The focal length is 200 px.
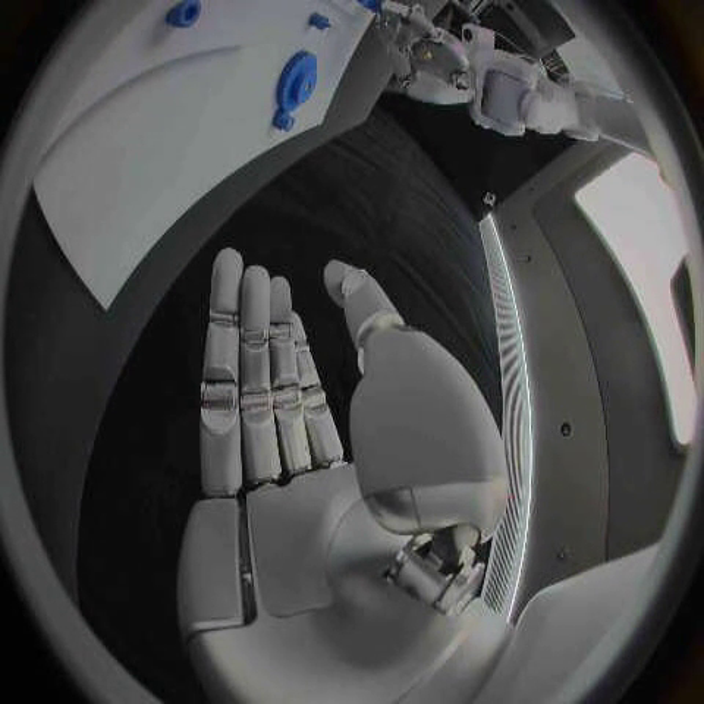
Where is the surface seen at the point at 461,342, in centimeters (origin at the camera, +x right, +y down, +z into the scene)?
(67.5, -4.0, 104.4)

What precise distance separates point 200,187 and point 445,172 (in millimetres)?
3157

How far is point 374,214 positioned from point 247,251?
0.705 metres

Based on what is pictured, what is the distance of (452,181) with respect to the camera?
2.185m

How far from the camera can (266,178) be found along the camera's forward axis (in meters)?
0.249

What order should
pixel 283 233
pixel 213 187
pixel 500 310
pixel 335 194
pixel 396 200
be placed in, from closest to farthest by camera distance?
1. pixel 213 187
2. pixel 283 233
3. pixel 335 194
4. pixel 396 200
5. pixel 500 310

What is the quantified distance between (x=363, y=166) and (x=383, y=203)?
0.943ft

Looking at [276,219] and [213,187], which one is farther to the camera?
[276,219]

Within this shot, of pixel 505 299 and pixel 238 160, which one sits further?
pixel 505 299

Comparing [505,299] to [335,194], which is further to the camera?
[505,299]

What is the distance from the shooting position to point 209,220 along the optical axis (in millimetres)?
178

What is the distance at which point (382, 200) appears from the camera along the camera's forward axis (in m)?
1.055

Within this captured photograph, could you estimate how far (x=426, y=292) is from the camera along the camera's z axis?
38.96 inches

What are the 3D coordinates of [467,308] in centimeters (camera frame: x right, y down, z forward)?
(84.0, -23.5, 121.2)

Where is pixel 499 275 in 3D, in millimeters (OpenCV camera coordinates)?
(1725, -686, 1768)

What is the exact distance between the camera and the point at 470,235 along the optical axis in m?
1.829

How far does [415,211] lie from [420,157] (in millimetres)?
1224

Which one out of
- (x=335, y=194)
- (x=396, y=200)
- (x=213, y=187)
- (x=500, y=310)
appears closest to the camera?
(x=213, y=187)

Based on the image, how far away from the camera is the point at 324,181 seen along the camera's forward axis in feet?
2.812

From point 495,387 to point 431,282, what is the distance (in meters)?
0.781

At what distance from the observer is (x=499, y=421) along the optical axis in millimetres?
1070

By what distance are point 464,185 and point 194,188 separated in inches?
128.50

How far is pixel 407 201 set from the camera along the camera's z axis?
1.216 m
